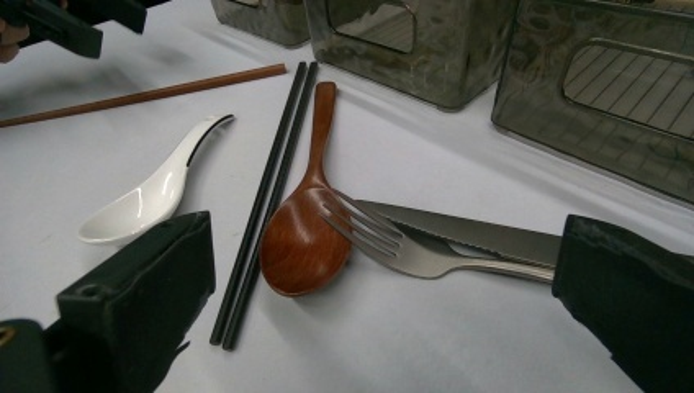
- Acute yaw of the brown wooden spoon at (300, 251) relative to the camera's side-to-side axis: 86°
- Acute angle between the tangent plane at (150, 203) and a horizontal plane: 3°
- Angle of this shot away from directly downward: 44°
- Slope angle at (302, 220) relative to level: 8°
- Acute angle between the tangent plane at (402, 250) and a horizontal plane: 12°
